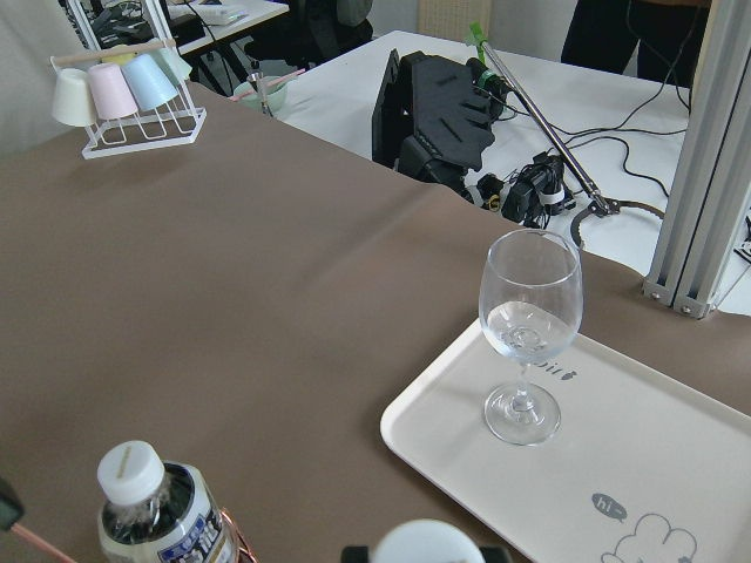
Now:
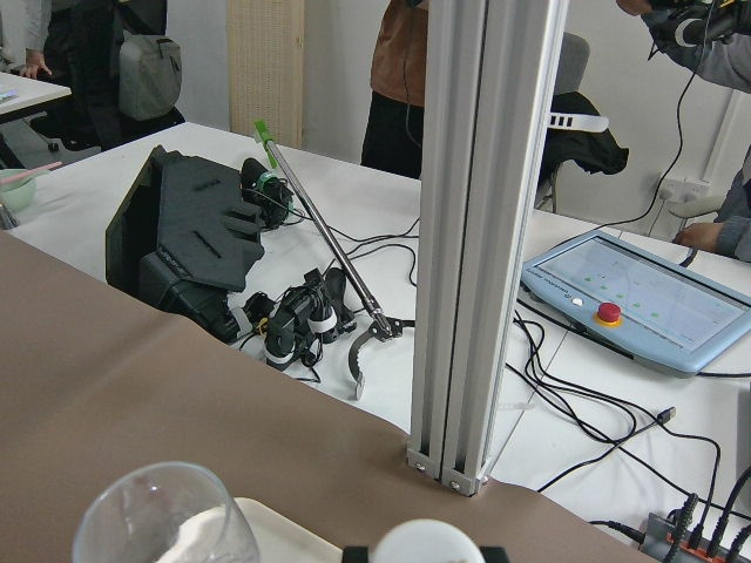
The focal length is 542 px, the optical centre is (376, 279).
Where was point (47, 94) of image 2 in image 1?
[271, 11]
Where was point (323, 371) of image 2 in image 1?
hidden
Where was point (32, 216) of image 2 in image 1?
[285, 116]
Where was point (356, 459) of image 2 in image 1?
[597, 288]
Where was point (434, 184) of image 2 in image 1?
[718, 49]
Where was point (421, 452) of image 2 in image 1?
[658, 283]
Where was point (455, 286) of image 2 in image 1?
[721, 134]
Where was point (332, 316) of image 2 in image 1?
[561, 190]
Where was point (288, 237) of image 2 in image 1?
[503, 131]
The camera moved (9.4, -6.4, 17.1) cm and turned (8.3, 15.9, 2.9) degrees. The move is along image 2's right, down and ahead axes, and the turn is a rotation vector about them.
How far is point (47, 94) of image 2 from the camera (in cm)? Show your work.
Match in image 1: (271, 11)
Lens distortion: small
With the camera's turn undone = (271, 11) rotated by (-8.3, -15.9, -2.9) degrees = (101, 92)
Parallax in x = 101 - 47 = 54 px
Pixels from centre = 101 - 376 = -275 px
Depth = (focal length * move right - pixels from centre * move ahead) / parallax = (542 * 9.4 - (-275) * 17.1) / 54 = (5094.8 - (-4702.5)) / 54 = 9797.3 / 54 = 181.4 cm
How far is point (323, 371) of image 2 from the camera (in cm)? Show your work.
Match in image 1: hidden, so can't triangulate
Depth ≈ 71.5 cm
